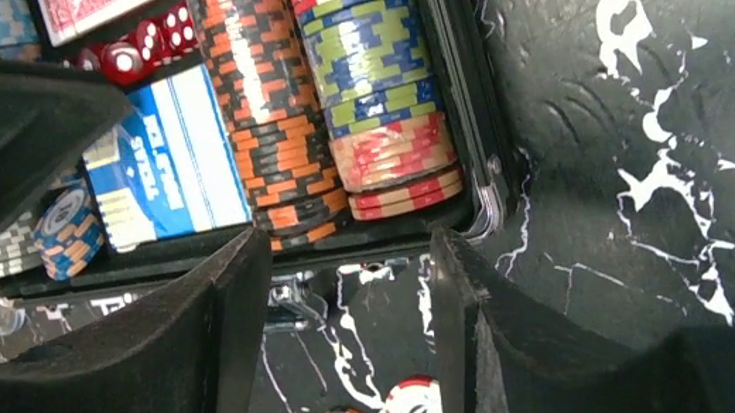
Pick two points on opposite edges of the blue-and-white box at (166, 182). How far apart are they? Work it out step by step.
Actual span ≈ 6.4 cm
Edge pixels: (138, 90), (182, 234)
Span in pixels = √((182 − 138)² + (234 − 90)²) = 151 px
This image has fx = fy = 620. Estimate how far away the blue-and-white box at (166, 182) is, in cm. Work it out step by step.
Distance = focal length × actual span / span in pixels = 620 × 6.4 / 151 = 26.3 cm
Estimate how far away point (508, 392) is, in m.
0.063
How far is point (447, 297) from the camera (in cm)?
11.2
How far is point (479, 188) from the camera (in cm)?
19.0
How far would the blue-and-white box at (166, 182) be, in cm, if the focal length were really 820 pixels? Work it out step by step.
Distance = focal length × actual span / span in pixels = 820 × 6.4 / 151 = 34.8 cm
